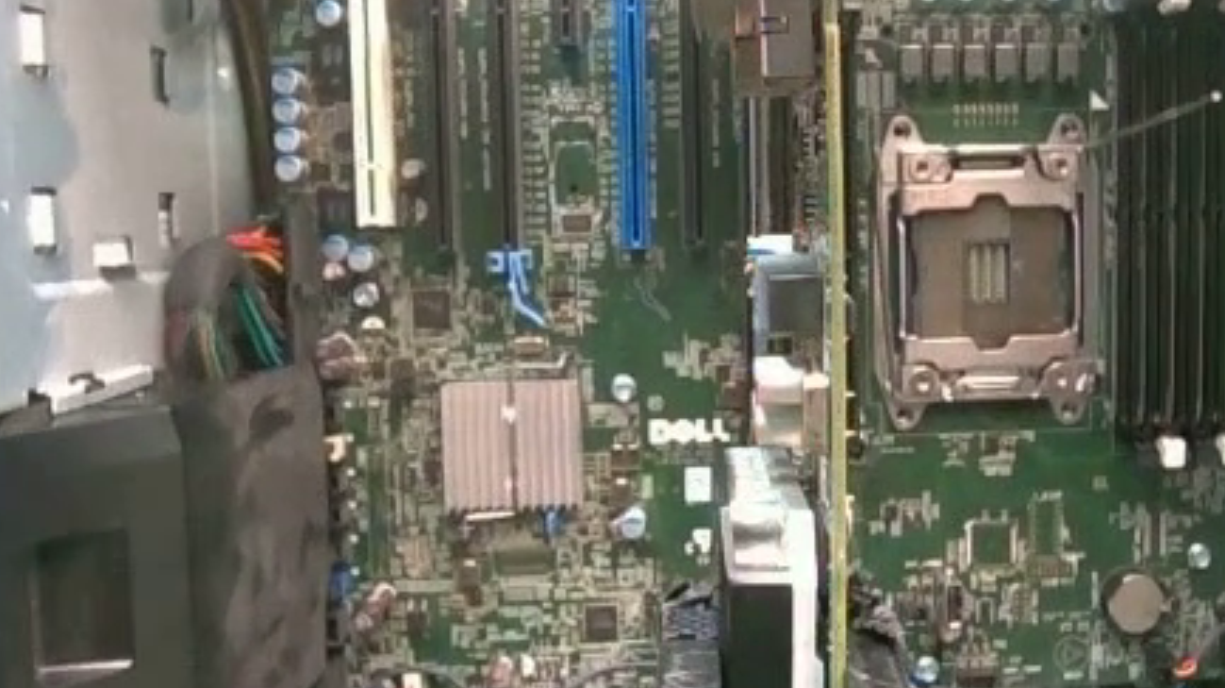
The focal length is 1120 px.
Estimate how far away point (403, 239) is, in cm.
36.0
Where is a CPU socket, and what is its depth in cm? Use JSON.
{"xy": [985, 256], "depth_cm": 36.8}
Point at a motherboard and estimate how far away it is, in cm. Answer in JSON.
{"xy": [575, 281], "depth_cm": 36.4}
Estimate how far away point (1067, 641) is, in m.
0.381
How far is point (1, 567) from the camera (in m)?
0.216
